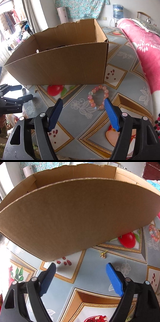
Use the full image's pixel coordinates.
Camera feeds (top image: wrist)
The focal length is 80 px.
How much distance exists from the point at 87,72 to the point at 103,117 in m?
0.097

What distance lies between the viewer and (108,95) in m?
0.154

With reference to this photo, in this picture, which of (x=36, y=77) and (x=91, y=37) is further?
(x=91, y=37)

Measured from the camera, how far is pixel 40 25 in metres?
1.255

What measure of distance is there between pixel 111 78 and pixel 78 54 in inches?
4.54

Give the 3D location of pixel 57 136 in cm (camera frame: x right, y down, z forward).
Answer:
(-5.1, 12.1, 12.4)

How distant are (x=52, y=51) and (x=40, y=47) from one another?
1.012ft

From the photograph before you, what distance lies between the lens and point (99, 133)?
116mm

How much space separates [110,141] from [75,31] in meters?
0.363

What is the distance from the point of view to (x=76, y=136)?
0.396ft

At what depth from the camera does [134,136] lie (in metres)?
0.085

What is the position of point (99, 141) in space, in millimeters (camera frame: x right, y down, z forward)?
(35, 119, 106)

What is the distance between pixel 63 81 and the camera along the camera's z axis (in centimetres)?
18.3

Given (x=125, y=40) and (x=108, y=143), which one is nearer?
(x=108, y=143)

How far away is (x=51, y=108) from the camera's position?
8.6cm

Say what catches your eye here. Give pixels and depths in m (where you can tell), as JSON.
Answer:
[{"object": "pink-and-orange beaded bracelet", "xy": [98, 97]}, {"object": "patterned fruit-print tablecloth", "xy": [82, 123], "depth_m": 0.136}]

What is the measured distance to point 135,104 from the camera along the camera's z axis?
0.124 m

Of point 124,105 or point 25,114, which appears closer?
point 124,105
